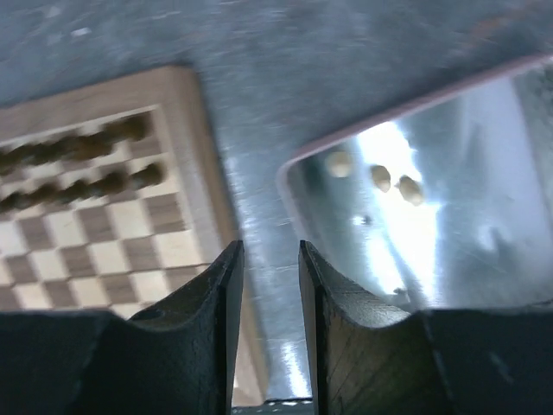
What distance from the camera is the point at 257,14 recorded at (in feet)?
0.730

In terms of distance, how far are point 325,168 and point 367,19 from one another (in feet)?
0.323

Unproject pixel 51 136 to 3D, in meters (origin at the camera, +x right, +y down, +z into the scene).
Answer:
(-0.167, -0.054, 0.249)

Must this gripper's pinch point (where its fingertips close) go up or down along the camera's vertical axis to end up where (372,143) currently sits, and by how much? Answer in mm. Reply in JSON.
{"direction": "up", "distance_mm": 62}

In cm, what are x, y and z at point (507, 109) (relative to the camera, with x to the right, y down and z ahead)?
(14.6, -6.2, 21.0)

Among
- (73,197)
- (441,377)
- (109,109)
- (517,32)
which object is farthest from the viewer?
(73,197)

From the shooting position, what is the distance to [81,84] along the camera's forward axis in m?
0.259

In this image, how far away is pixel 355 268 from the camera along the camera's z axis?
264mm

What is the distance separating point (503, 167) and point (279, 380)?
0.257 metres

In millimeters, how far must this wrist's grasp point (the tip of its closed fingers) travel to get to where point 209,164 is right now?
119

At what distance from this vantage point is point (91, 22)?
0.799 ft

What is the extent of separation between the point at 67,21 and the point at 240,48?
133 mm

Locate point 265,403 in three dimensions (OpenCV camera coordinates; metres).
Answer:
(-0.009, 0.190, 0.326)

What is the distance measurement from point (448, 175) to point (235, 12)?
7.13 inches

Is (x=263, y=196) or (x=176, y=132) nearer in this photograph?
(x=176, y=132)

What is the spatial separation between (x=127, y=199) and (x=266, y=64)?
0.142 metres

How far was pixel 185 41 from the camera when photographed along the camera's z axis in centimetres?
23.6

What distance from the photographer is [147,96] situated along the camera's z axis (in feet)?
0.745

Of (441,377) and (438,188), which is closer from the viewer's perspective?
(441,377)

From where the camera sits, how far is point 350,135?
0.742 feet

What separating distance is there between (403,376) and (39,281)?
0.338 m

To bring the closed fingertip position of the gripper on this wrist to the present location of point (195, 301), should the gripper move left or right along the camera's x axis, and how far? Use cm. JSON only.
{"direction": "left", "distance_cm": 1.8}

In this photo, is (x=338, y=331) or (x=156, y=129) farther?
(x=156, y=129)

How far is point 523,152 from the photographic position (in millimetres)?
216

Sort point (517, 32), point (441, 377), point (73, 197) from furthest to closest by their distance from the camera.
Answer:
point (73, 197), point (517, 32), point (441, 377)

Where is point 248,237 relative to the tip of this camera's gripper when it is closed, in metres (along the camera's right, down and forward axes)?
(-0.019, 0.005, 0.125)

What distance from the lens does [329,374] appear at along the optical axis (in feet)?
0.295
